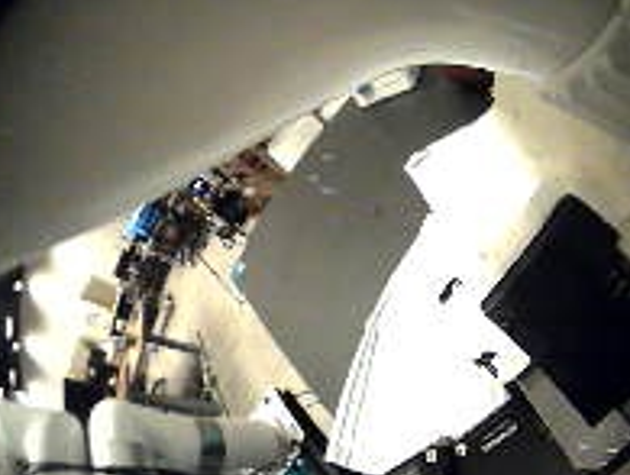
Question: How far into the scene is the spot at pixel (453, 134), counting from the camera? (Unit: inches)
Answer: 12.9

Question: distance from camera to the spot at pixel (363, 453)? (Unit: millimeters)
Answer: 188

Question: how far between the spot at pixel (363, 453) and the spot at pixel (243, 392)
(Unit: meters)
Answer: 1.787

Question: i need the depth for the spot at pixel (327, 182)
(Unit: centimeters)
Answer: 54.2

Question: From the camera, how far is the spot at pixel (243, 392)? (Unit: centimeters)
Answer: 160.9

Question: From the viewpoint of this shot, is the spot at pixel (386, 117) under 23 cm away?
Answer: no

